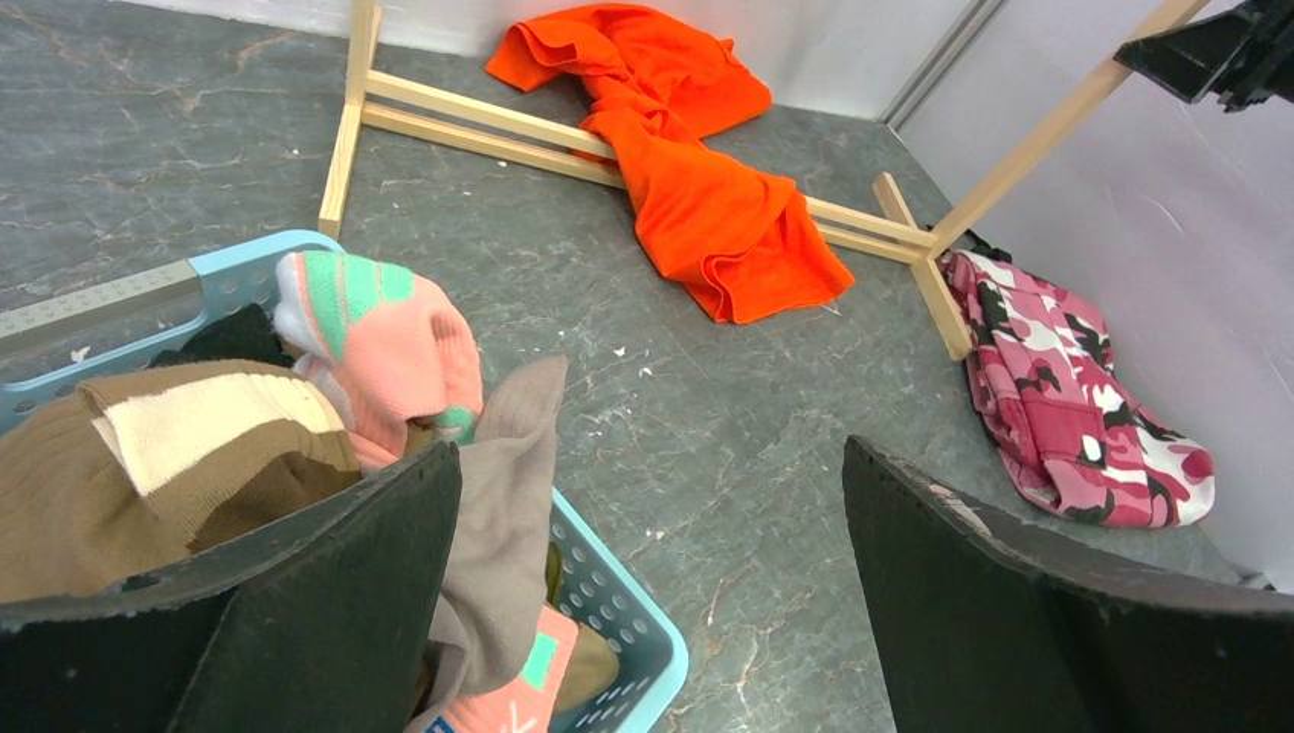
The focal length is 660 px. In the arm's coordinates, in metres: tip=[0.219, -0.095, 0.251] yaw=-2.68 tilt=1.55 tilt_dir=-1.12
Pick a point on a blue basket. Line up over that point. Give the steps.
Blue basket: pixel (226, 275)
Going straight down, the gripper lands at: (515, 619)
Gap right in the image ≈ -0.153 m
Gap up in the image ≈ 0.153 m
Image right, in the arm's axes = (cos(yaw), sin(yaw)) = (cos(-2.68), sin(-2.68)) = (-0.895, -0.445)
Image up, in the arm's axes = (-sin(yaw), cos(yaw)) = (0.445, -0.895)
Move = gap right × image right + gap up × image up = -0.153 × (-0.895, -0.445) + 0.153 × (0.445, -0.895) = (0.205, -0.069) m
Target = tip + move = (0.219, -0.095) + (0.205, -0.069) = (0.424, -0.164) m
Length of the move = √(0.205² + (-0.069)²) = 0.216 m
Lined up before moving (within 0.02 m)? 0.216 ≥ 0.02, so no
